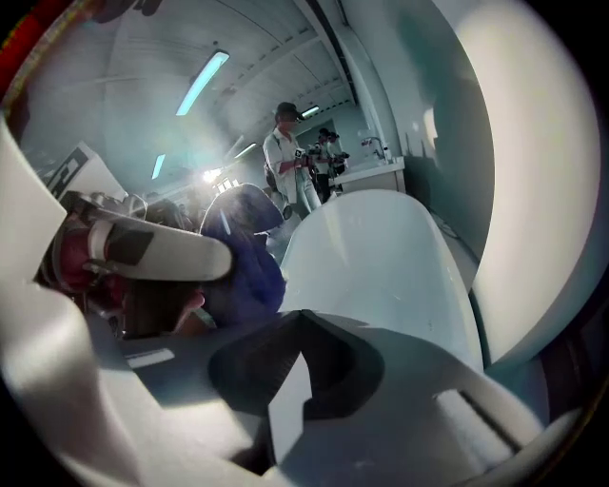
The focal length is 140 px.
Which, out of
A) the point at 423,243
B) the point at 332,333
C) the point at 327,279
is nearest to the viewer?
the point at 332,333

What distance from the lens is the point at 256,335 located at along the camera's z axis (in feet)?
0.22

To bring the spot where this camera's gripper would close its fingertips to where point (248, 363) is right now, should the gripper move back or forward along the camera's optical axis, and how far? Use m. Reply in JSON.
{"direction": "back", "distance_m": 0.053}

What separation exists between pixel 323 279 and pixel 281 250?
1.57 meters

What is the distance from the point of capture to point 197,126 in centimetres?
195.8

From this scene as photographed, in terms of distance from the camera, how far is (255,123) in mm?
3001

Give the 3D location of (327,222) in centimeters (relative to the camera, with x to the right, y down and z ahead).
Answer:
(15.6, -12.0, 88.9)

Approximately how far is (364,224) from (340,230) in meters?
0.15

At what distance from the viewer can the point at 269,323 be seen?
82 millimetres

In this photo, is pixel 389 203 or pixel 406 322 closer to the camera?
pixel 406 322

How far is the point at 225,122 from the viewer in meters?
2.35

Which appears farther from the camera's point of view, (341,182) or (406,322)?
(341,182)

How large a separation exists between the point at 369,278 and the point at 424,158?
0.87 m

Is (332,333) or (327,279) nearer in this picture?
(332,333)

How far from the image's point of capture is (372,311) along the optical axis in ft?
2.30

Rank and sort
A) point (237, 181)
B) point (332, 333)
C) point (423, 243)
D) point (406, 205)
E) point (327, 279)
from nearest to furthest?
point (332, 333) < point (423, 243) < point (406, 205) < point (327, 279) < point (237, 181)

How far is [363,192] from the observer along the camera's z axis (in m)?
0.86

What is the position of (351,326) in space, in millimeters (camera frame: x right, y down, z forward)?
(29, 51, 76)

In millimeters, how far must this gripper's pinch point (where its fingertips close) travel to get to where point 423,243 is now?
655

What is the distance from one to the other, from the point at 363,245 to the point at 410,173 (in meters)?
0.90

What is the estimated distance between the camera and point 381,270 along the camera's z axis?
0.80 metres

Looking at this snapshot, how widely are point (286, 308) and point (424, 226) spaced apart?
26.47 inches

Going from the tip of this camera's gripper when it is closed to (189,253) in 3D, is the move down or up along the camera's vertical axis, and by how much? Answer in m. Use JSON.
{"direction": "up", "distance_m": 0.045}

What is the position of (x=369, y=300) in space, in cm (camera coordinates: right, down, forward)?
(39.3, 34.9, 76.5)

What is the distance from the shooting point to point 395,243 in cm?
71.1

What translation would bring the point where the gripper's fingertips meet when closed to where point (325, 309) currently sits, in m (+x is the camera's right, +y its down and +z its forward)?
(0.136, 0.335, 0.650)

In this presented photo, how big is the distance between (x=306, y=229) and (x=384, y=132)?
138.4 centimetres
